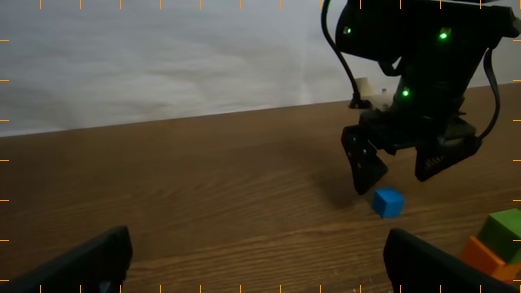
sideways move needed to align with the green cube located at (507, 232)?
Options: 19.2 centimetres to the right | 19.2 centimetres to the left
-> 19.2 centimetres to the right
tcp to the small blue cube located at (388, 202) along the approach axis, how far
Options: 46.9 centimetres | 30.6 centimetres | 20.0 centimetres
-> 20.0 centimetres
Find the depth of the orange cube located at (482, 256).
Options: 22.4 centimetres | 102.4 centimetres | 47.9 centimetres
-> 22.4 centimetres
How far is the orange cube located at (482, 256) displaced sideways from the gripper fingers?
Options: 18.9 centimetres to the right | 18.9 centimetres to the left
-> 18.9 centimetres to the right
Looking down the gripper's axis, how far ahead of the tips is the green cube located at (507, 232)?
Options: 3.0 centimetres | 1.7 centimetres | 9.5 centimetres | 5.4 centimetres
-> 9.5 centimetres
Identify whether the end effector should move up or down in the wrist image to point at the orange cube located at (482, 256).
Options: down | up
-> down
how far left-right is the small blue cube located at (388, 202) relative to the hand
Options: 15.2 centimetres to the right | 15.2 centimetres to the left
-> 15.2 centimetres to the right
